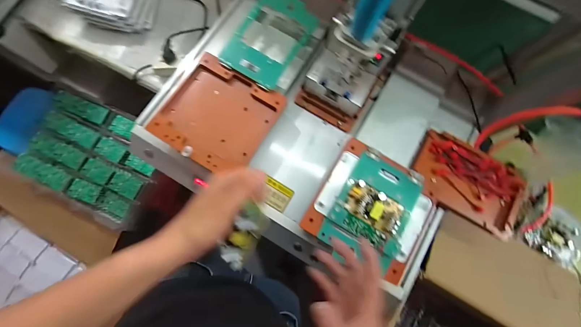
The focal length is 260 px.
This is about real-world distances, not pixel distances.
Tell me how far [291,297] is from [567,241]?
2.323ft

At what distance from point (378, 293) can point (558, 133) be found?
64.6 centimetres

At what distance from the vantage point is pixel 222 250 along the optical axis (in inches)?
12.59

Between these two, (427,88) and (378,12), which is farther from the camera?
(427,88)

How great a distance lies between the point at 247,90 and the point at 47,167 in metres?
0.850

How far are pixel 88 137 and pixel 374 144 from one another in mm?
963

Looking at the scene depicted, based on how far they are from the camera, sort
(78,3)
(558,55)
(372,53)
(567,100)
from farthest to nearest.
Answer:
(78,3), (558,55), (567,100), (372,53)

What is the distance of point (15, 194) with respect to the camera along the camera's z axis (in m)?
1.077

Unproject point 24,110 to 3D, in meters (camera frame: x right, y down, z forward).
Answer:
(-1.033, -0.205, 1.005)

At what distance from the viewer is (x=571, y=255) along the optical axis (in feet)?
2.122

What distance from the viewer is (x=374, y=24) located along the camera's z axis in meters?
0.327

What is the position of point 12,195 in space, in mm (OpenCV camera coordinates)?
(-1151, 131, 1070)

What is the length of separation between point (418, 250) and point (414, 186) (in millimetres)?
150

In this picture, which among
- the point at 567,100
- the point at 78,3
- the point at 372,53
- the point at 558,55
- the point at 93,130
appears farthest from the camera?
the point at 93,130

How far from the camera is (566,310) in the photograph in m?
0.599

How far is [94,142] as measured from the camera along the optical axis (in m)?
0.913

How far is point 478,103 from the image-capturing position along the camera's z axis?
618 mm

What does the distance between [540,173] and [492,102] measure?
0.803ft

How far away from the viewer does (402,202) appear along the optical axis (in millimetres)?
477

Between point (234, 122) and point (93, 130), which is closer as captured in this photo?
point (234, 122)

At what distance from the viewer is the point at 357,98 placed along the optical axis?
1.650ft

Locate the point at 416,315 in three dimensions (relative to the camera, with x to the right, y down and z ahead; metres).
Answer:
(0.372, 0.448, 0.762)
